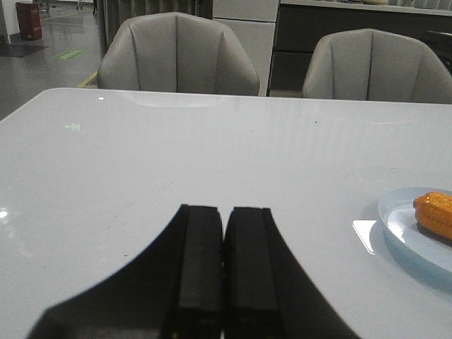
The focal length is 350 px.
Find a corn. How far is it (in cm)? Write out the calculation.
Position in the image: (433, 206)
Endpoints: (432, 192), (432, 232)
Size in pixels = 232 − 192 = 40 px
Physical size ≈ 4.7 cm
Depth = focal length × physical size ÷ size in pixels = 350 × 4.7 ÷ 40 = 41.1 cm
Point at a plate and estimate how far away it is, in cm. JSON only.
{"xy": [396, 210], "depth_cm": 46.0}
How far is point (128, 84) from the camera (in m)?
1.073
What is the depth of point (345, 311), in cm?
31.1
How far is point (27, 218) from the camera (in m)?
0.399
